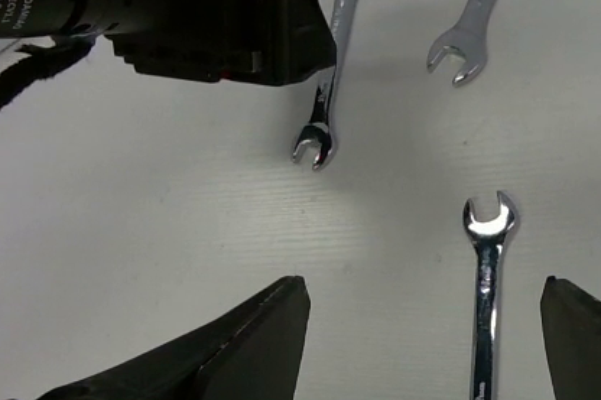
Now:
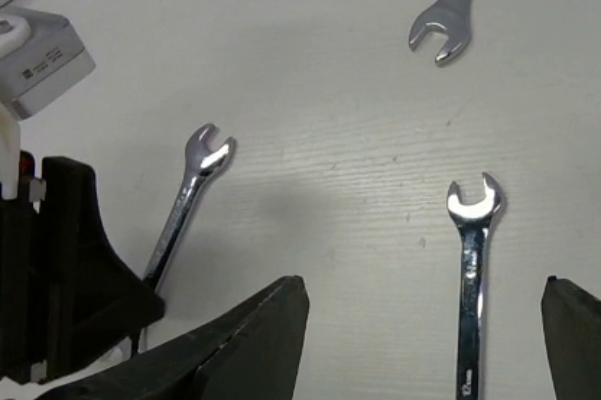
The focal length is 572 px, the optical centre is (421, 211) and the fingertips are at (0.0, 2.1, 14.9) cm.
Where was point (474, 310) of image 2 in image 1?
[488, 324]
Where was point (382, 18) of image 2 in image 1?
[401, 40]
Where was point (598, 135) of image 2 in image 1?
out of view
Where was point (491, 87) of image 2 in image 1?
[507, 108]
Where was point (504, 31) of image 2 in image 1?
[520, 54]
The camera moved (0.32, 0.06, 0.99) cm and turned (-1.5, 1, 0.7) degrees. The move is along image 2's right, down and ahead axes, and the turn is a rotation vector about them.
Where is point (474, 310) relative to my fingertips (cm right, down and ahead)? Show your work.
Match in image 1: (488, 324)
Lens distortion: small
Corrected for the turn = (488, 324) rotated by (1.5, -1, -0.7) degrees = (479, 308)
Parallax in x = 479 - 474 = 5 px, too small to triangulate
Estimated depth ≈ 28.0 cm
Right of the camera = (x - centre x) × depth / focal length = (474 - 421) × 28.0 / 572 = 2.6 cm
Down from the camera = (y - centre y) × depth / focal length = (310 - 211) × 28.0 / 572 = 4.8 cm
Offset = (right, down, depth) - fingertips = (2.6, 4.8, 28.0) - (0.0, 2.1, 14.9) = (2.6, 2.7, 13.1) cm
Would closing now pinch that exact spot? no
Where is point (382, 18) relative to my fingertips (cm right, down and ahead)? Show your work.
Match in image 1: (401, 40)
Lens distortion: small
Corrected for the turn = (401, 40) rotated by (1.5, -1, -0.7) degrees = (389, 24)
Parallax in x = 389 - 382 = 7 px, too small to triangulate
Estimated depth ≈ 33.8 cm
Right of the camera = (x - centre x) × depth / focal length = (382 - 421) × 33.8 / 572 = -2.3 cm
Down from the camera = (y - centre y) × depth / focal length = (18 - 211) × 33.8 / 572 = -11.4 cm
Offset = (right, down, depth) - fingertips = (-2.3, -11.4, 33.8) - (0.0, 2.1, 14.9) = (-2.3, -13.5, 18.9) cm
Would closing now pinch that exact spot? no
